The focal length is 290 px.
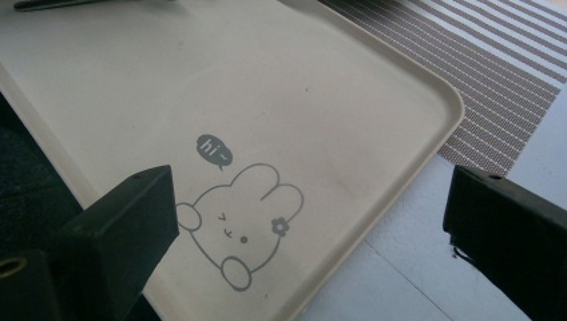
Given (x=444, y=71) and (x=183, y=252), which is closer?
(x=183, y=252)

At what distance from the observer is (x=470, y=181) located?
8.5 cm

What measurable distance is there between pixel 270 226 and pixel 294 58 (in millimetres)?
157

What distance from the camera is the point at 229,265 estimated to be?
6.67 inches

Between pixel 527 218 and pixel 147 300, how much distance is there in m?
0.162

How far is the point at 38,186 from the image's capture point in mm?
185

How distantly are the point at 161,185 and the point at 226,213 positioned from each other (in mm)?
104

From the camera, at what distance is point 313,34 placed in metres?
0.280

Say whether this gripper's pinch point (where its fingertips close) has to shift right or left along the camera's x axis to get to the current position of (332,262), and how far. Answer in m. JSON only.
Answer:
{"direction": "right", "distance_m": 0.021}

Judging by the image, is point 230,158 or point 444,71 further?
point 444,71

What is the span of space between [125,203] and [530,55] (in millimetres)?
382

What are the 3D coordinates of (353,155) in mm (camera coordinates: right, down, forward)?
(52, -3, 214)

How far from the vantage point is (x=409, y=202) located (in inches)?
7.87

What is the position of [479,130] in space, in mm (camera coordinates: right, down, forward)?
(161, -24, 237)

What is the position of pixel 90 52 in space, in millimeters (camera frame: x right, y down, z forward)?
(-166, -93, 249)

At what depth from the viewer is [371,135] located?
223 mm

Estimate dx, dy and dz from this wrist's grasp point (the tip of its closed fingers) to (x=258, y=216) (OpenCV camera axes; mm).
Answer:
(-24, 29, 73)

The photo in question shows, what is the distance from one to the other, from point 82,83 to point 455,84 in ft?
1.046

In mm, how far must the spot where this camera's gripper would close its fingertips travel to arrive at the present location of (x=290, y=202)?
82

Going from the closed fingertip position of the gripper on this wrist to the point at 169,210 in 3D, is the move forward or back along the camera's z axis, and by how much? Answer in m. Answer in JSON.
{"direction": "back", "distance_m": 0.024}

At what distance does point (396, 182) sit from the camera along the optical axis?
0.204 m

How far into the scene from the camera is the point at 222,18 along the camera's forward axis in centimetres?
28.5

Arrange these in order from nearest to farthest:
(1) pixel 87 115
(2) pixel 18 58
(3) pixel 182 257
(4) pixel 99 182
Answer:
(3) pixel 182 257 → (4) pixel 99 182 → (1) pixel 87 115 → (2) pixel 18 58

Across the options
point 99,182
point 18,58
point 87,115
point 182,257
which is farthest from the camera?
point 18,58

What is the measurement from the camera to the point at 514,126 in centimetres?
24.3

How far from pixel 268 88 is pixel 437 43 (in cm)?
18.5

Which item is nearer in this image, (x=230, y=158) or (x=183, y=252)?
(x=183, y=252)
